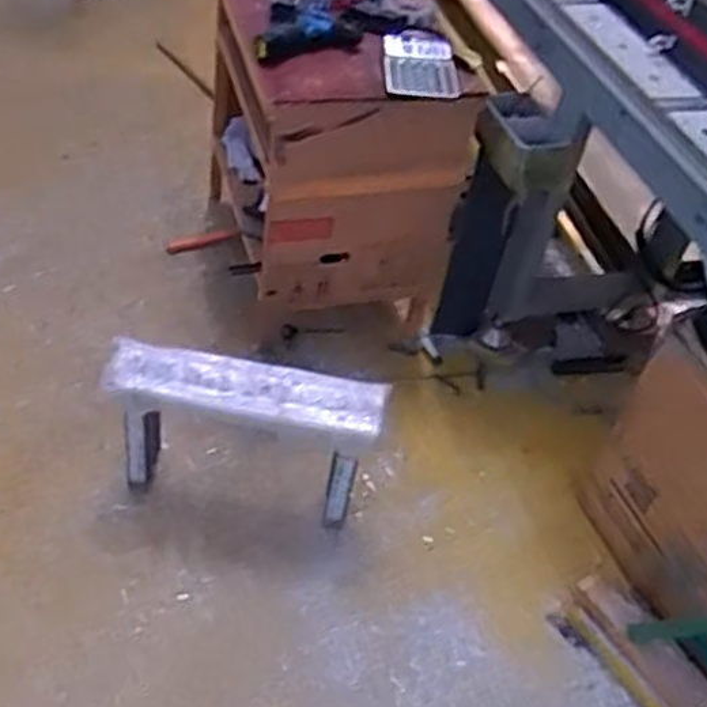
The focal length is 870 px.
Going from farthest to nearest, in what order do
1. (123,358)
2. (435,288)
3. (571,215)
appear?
1. (571,215)
2. (435,288)
3. (123,358)

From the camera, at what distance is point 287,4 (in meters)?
1.64

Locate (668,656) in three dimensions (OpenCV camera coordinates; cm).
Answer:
(53.2, 51.2, 161.4)

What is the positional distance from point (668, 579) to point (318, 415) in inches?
27.41

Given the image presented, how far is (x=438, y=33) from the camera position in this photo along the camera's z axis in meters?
1.73

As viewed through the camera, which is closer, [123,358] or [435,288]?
[123,358]

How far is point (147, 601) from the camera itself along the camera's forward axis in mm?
1590

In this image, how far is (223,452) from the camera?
6.002ft

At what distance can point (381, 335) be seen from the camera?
2.10 m

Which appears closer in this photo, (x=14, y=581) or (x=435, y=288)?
(x=14, y=581)

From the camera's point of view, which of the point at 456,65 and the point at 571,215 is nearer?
the point at 456,65

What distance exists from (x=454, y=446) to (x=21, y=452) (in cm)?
91.4

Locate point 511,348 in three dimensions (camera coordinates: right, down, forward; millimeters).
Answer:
(375, -16, 2152)

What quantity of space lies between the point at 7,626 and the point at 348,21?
1.31 metres

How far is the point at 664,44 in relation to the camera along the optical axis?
162.8cm

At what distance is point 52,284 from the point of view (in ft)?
6.79

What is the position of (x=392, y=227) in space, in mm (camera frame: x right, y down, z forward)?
(80, -266, 1830)

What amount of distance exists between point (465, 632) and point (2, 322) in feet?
3.97

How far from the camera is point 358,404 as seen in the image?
1568mm

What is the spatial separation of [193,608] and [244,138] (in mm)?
1209

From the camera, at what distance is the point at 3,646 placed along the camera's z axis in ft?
4.89

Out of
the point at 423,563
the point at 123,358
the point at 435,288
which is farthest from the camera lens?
the point at 435,288

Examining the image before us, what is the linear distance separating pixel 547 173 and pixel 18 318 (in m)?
1.23
